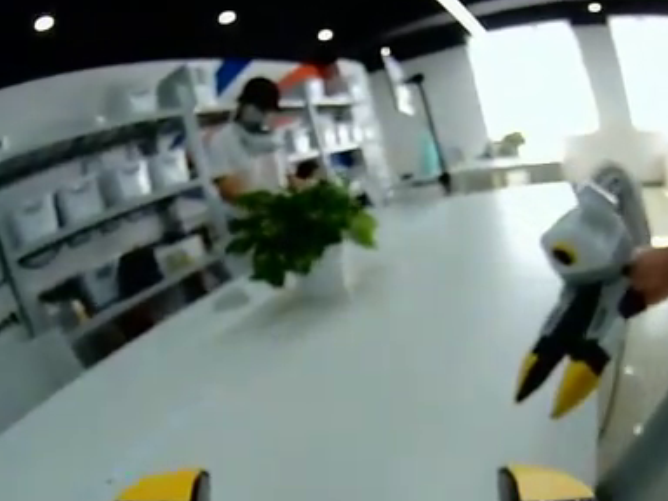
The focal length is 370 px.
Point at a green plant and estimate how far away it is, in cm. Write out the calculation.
Position in the image: (286, 228)
Opposite edges: (231, 253), (356, 200)
Size in the image = √((356 − 231)² + (253 − 200)²) = 136 px
True size ≈ 31.7 cm
Distance from the camera = focal length × true size ÷ size in the image = 370 × 31.7 ÷ 136 = 86.2 cm
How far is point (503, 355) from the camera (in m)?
0.499
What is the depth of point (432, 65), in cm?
456.9
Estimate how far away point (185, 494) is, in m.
0.086
